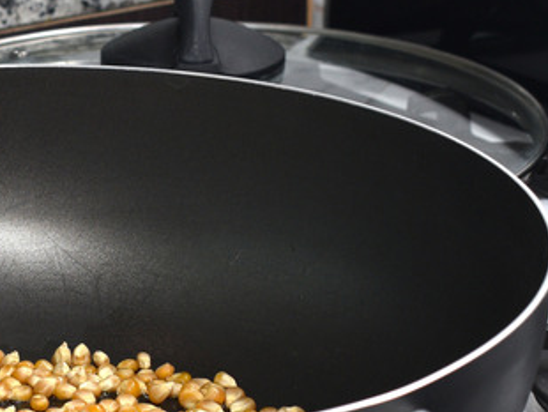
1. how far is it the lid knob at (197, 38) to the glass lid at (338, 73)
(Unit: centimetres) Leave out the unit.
10.7
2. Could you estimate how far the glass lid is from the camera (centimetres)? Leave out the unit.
93.3
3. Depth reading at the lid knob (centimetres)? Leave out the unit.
85.1
